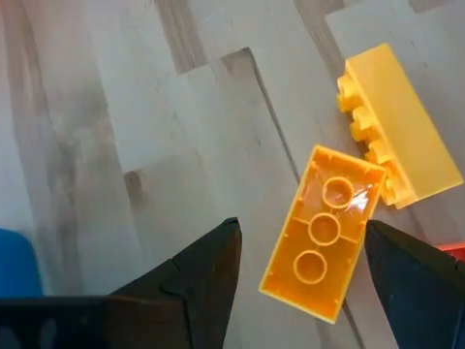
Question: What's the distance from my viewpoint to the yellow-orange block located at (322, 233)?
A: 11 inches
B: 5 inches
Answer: B: 5 inches

